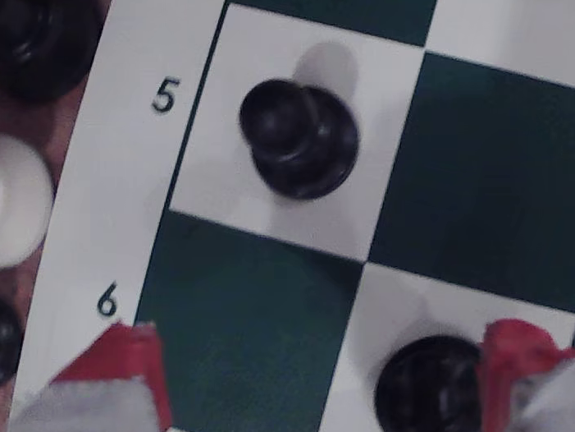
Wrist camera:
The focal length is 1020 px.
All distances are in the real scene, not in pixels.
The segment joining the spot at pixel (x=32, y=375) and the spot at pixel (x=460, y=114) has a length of 9.2 centimetres.
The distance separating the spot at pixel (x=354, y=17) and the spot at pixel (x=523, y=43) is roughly 3.0 centimetres.
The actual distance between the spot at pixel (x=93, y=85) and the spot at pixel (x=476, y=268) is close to 7.7 centimetres.
